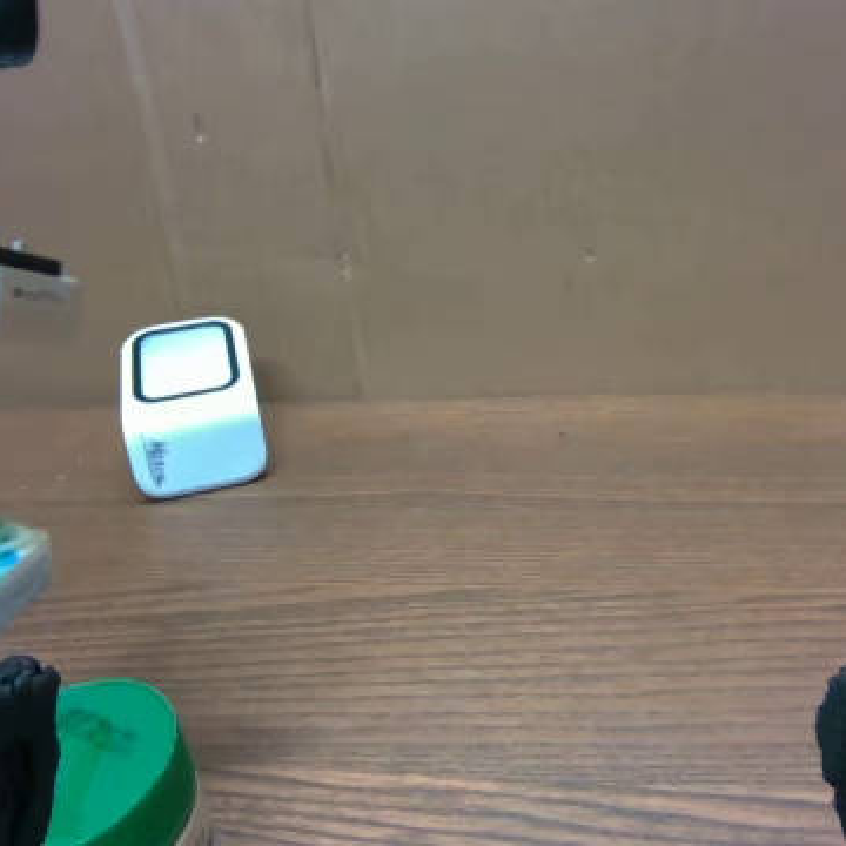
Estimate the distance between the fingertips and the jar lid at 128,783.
roughly 16.3cm
